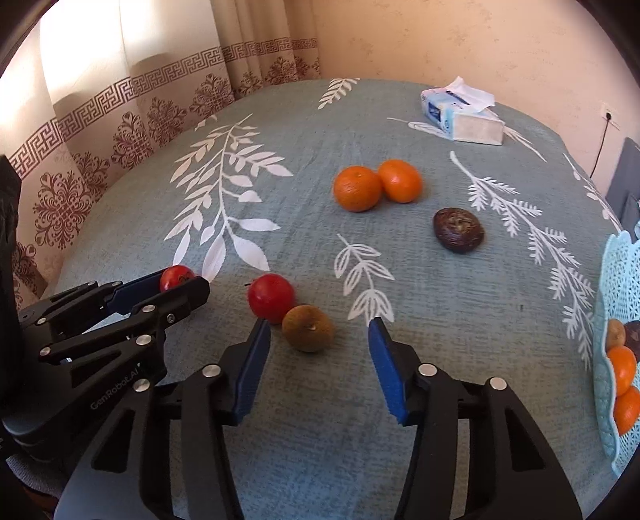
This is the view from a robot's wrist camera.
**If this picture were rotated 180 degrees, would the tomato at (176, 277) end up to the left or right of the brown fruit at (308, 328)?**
right

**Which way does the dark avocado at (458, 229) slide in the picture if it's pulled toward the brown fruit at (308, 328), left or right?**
left

